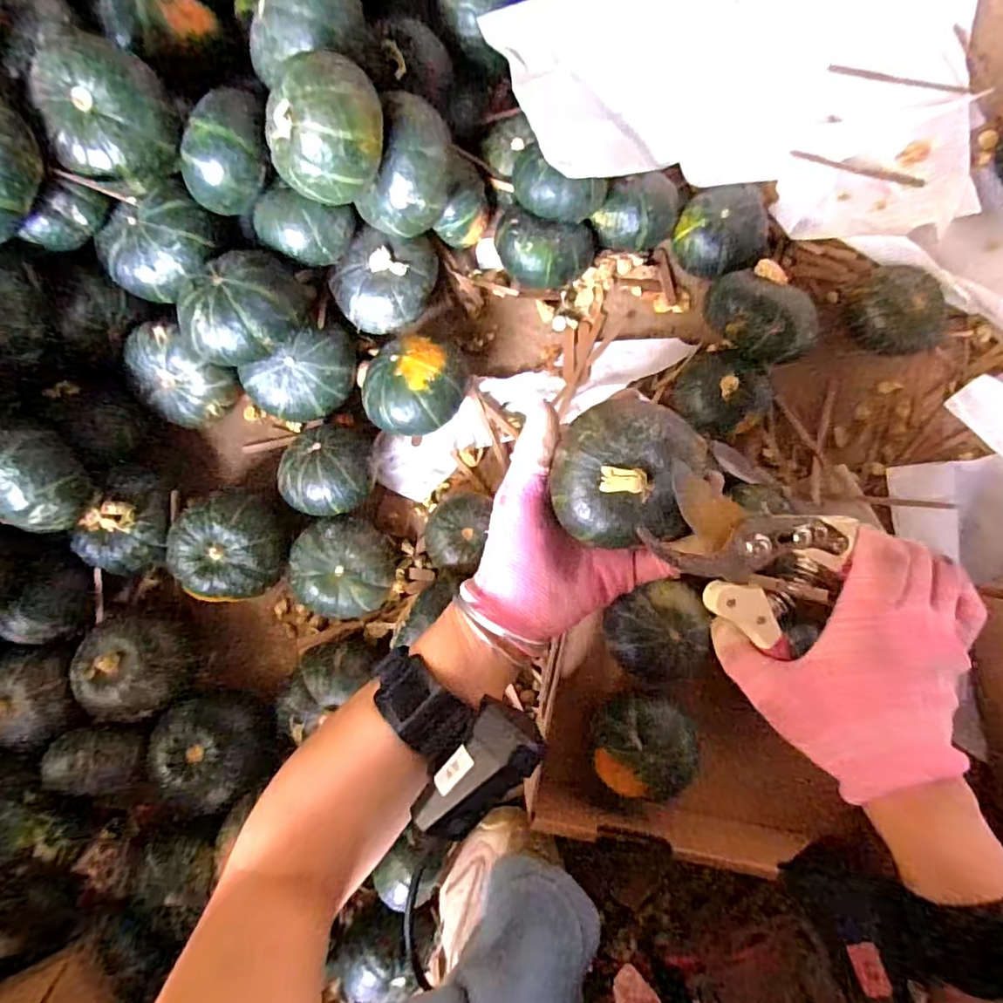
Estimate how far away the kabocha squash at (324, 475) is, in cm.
48.6
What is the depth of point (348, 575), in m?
0.463
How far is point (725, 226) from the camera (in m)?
0.479
